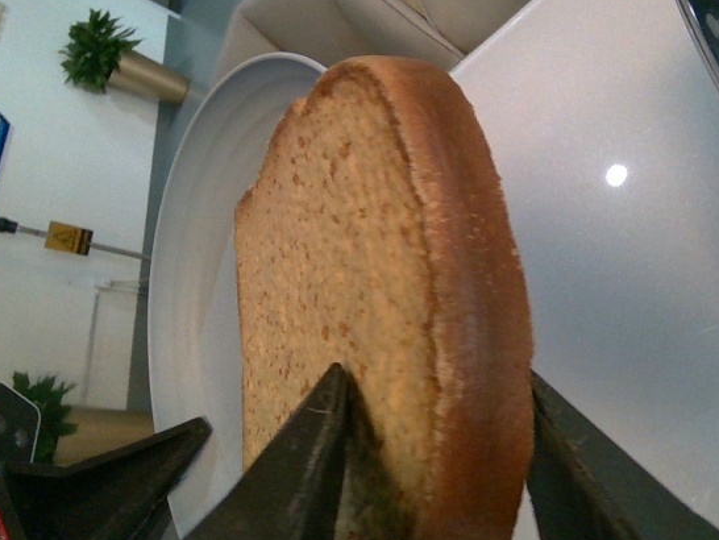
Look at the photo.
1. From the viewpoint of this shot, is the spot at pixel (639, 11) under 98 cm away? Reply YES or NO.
YES
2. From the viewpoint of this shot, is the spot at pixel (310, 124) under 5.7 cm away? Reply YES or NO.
NO
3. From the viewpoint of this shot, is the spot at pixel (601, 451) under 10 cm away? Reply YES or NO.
YES
